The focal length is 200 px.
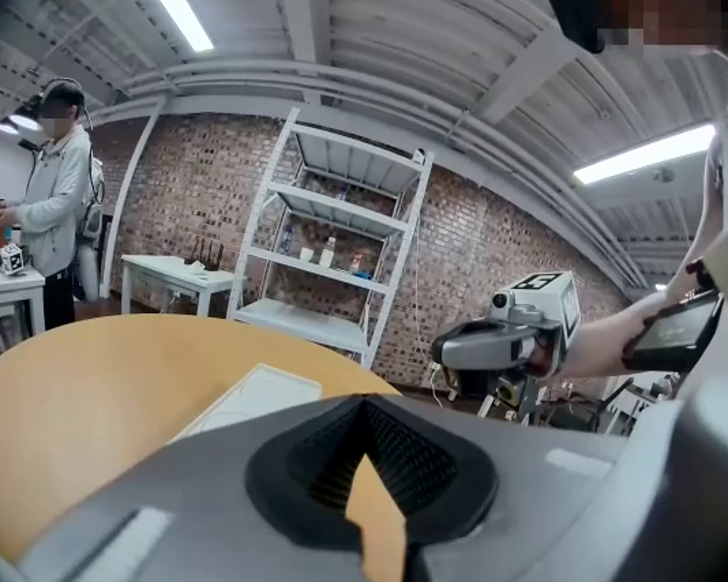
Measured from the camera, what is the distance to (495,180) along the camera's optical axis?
1652 millimetres

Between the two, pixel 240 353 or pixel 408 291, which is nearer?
pixel 240 353

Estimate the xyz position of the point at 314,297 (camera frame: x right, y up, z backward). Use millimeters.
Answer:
(-368, -50, -1496)

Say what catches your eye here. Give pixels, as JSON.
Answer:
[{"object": "box", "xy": [247, 400]}]

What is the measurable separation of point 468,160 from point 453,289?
1.193 m

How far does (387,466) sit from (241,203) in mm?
1657

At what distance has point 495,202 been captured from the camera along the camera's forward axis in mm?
1703

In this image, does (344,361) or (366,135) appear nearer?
(344,361)

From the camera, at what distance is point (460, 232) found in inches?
65.97

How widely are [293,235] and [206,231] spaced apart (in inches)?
26.03

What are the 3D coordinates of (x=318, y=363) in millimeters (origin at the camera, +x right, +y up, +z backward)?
(-137, -218, -589)

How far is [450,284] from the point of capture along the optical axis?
1.723 metres

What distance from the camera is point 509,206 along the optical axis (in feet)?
5.696

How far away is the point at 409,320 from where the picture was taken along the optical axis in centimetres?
170.5

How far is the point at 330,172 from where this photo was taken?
4.675 ft

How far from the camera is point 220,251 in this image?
125.0cm

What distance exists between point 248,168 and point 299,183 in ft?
1.293
